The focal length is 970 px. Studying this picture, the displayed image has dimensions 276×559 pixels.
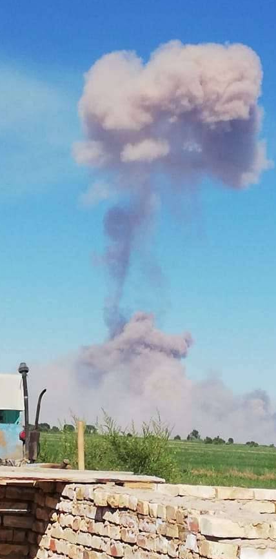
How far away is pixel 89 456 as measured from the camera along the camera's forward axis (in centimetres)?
2991

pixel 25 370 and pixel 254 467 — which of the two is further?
pixel 254 467

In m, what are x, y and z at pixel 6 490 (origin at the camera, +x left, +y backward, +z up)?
(1.53, -11.33, -2.46)

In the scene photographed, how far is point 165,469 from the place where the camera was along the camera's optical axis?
29.2 m

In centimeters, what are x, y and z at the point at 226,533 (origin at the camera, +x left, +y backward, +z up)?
(-64, -701, -183)

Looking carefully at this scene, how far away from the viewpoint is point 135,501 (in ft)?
28.2

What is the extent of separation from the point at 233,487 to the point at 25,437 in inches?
321

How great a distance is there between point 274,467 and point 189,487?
56.6 meters

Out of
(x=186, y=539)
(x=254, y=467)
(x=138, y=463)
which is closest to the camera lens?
(x=186, y=539)

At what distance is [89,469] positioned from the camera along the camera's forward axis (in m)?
29.4

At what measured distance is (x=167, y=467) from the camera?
96.0 feet

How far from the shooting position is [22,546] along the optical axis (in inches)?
446

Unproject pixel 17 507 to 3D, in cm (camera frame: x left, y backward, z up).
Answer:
(140, -1137, -267)

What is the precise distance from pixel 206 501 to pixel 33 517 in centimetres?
334

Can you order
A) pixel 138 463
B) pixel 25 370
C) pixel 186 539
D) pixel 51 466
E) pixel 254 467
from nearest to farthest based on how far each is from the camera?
pixel 186 539, pixel 51 466, pixel 25 370, pixel 138 463, pixel 254 467

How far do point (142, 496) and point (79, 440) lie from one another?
16.4 feet

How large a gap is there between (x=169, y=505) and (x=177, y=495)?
239 cm

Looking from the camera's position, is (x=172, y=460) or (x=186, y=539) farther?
(x=172, y=460)

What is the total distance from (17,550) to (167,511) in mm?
4025

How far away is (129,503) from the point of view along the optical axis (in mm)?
8716

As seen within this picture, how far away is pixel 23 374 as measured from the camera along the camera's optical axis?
59.9 ft

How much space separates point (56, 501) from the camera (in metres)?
10.6

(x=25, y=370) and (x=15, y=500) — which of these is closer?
(x=15, y=500)
